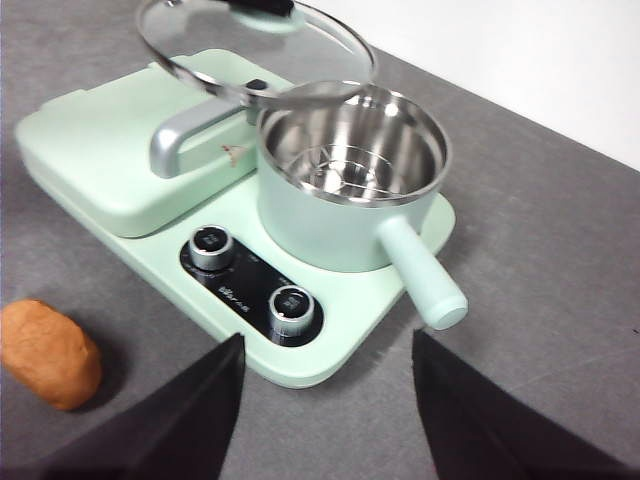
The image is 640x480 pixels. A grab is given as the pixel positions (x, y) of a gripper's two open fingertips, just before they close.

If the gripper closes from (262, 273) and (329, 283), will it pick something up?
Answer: No

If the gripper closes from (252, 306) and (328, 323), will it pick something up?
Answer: Yes

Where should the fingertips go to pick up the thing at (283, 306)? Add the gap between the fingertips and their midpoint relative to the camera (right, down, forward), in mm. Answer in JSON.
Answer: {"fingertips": [[255, 310], [325, 319]], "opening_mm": 54, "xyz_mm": [-28, 57, 338]}

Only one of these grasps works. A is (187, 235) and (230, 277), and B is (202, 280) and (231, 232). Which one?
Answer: A

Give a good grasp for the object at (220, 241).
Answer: [[182, 235], [241, 274]]

